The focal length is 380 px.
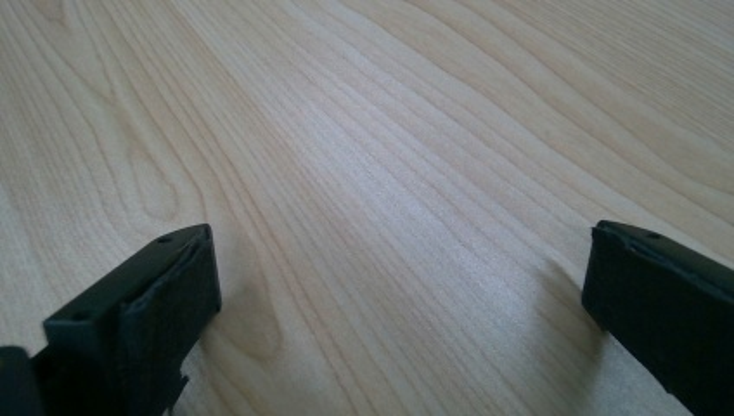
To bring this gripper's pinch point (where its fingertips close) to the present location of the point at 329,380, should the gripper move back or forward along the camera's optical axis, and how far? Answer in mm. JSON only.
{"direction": "back", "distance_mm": 25}

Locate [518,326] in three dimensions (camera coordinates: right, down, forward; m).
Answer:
(0.038, 0.029, 0.093)

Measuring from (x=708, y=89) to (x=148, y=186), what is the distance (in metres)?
0.186

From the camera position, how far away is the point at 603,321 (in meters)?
0.080

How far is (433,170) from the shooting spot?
0.372 feet

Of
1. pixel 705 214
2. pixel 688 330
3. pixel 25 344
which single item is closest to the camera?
pixel 688 330

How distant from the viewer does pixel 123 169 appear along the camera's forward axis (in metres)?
0.113

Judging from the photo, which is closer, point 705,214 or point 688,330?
point 688,330

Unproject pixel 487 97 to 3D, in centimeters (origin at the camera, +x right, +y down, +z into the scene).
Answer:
(4.1, -3.7, 12.7)

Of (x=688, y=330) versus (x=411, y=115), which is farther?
(x=411, y=115)

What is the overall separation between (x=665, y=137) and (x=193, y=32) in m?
0.169

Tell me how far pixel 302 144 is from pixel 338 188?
0.064ft

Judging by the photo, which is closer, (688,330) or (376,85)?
(688,330)

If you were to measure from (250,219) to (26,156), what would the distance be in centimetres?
7.5

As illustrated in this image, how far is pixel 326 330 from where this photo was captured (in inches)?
3.63

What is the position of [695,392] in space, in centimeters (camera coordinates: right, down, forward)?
(5.3, 3.0, 6.1)

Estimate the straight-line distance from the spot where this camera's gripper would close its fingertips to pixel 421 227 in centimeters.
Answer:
1.0

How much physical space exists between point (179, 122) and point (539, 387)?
127 millimetres

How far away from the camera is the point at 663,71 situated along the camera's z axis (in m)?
0.132

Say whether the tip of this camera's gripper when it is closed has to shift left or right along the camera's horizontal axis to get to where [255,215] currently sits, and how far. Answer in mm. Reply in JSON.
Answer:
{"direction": "left", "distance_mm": 40}

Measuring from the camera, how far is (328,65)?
0.439 feet

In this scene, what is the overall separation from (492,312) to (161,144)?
0.357 ft

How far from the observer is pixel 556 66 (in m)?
0.134

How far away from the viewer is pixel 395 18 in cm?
14.6

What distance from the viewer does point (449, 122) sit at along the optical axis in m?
0.122

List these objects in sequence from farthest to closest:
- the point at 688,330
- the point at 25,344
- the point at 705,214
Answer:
the point at 705,214
the point at 25,344
the point at 688,330

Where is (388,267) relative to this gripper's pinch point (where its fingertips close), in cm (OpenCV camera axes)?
(-0.3, 0.9, -1.3)
